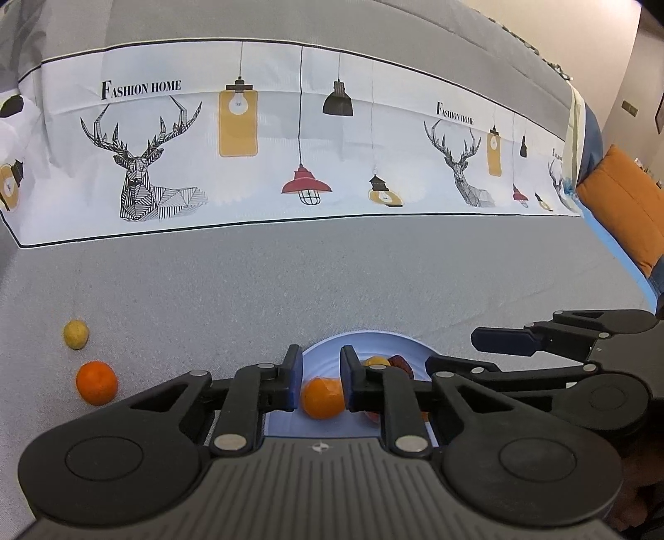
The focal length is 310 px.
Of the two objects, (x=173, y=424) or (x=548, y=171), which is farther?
(x=548, y=171)

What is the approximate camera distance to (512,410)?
0.215 ft

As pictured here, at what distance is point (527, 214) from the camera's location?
664 mm

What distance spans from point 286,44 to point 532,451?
54.1 cm

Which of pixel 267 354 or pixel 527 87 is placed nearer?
pixel 267 354

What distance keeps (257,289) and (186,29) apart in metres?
0.403

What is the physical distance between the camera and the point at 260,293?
12.47 inches

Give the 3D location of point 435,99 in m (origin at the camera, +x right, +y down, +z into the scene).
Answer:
(0.231, -0.367, 0.532)

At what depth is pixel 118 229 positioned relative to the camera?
32.2 cm

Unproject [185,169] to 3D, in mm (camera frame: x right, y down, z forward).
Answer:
(-198, -155, 393)

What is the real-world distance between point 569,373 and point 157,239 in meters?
0.397

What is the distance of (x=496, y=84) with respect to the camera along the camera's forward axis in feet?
1.889

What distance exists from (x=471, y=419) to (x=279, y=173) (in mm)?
440

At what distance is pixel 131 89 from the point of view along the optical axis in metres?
0.325

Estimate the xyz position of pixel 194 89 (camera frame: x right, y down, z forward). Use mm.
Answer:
(-193, -281, 370)

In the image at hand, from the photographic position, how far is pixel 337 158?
1.598 feet

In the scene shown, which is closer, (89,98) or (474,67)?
(89,98)

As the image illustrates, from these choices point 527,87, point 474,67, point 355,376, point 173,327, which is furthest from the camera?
point 527,87

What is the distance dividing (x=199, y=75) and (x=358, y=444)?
1.618ft

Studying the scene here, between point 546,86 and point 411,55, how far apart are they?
606 mm

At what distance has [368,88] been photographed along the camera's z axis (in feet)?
1.543

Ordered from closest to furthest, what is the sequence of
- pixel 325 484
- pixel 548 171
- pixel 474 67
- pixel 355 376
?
pixel 325 484
pixel 355 376
pixel 474 67
pixel 548 171

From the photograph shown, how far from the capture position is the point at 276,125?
0.436 m
